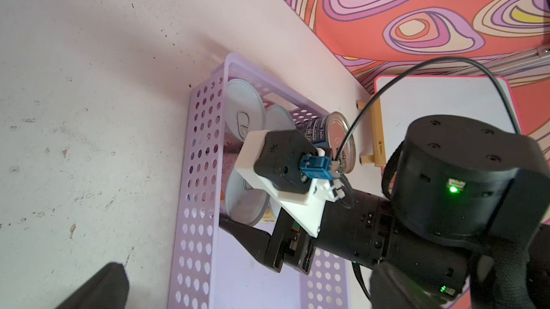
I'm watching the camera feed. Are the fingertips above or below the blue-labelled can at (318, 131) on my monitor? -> below
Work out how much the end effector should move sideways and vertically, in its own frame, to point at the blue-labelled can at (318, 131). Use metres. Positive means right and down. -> (0.098, 0.072)
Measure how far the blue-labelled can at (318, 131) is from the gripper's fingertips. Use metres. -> 0.283
